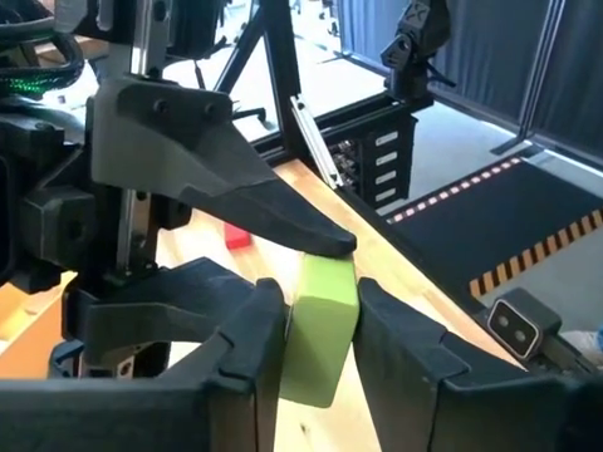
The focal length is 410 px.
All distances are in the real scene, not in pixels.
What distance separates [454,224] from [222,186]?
5.672 ft

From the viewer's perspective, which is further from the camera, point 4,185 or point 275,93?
point 275,93

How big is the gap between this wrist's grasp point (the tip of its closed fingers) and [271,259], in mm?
403

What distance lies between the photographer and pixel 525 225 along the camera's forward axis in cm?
166.5

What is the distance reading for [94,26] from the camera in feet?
0.380

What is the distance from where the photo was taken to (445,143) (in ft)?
7.185

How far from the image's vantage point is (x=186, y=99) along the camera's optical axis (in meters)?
0.131

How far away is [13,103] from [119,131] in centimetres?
7.7

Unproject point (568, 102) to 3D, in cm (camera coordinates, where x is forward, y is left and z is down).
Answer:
(186.1, -117.7, -54.8)

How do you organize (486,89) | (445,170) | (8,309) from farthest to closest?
(486,89) > (445,170) > (8,309)

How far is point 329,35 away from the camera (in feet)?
11.518

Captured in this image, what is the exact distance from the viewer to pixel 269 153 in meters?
0.676

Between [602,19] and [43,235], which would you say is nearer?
[43,235]

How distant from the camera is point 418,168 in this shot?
2.052m

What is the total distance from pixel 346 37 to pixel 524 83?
1.724 meters

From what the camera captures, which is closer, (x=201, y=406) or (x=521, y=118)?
(x=201, y=406)

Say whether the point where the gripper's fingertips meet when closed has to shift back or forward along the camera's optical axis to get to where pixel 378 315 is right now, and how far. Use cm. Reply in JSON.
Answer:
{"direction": "back", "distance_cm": 2.6}

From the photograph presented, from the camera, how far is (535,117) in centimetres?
202.9

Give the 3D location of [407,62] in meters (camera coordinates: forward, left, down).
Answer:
(0.677, -0.172, -0.268)

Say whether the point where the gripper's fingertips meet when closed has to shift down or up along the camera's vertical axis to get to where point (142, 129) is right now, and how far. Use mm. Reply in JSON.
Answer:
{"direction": "up", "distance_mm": 47}

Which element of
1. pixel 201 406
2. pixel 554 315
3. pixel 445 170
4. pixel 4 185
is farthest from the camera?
pixel 445 170

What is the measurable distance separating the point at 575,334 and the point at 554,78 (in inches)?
46.81

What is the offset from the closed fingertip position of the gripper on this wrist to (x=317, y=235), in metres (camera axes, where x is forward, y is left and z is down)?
(0.004, -0.001, -0.018)

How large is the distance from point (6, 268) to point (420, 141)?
2292mm

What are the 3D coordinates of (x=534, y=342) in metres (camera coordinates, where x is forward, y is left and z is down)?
(0.347, -0.193, 0.097)

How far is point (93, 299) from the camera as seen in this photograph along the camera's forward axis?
137 millimetres

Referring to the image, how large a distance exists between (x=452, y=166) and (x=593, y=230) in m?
0.638
